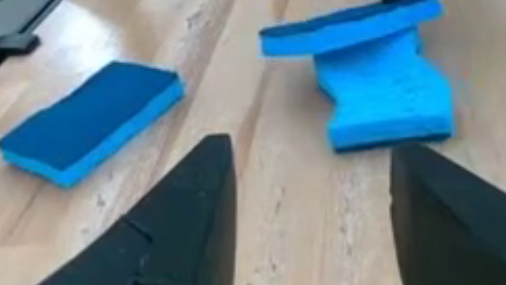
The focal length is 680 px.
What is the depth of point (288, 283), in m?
0.292
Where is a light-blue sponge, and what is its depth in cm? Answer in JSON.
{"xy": [388, 88], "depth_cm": 37.7}
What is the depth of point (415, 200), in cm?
8.9
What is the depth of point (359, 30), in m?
0.379
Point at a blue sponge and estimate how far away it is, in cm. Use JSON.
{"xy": [69, 138], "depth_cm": 41.0}
